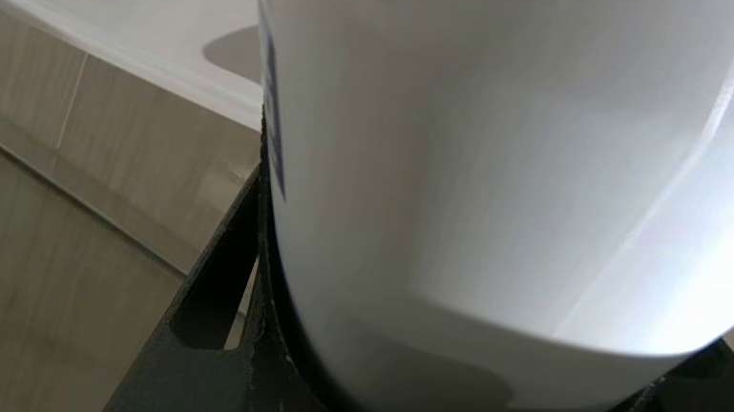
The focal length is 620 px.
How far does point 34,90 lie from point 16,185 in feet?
0.383

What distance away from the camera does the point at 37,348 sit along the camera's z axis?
791 millimetres

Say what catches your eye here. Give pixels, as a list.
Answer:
- bottle (518,103)

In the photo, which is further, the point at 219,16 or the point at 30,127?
the point at 30,127

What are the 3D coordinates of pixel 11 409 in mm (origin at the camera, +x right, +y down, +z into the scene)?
(-501, 288, 858)

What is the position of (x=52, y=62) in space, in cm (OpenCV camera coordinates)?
(-32.0, -14.6, 62.4)

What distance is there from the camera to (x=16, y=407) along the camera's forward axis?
85.4 centimetres

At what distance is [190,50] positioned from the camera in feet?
0.873

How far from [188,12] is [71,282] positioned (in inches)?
22.51

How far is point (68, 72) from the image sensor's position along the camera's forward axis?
0.623m

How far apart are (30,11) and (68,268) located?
51.8cm

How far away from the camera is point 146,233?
0.675m

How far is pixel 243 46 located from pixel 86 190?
0.486 metres

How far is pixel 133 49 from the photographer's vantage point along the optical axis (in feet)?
0.886

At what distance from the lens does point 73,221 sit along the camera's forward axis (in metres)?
0.687

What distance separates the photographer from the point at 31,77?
63.8 centimetres
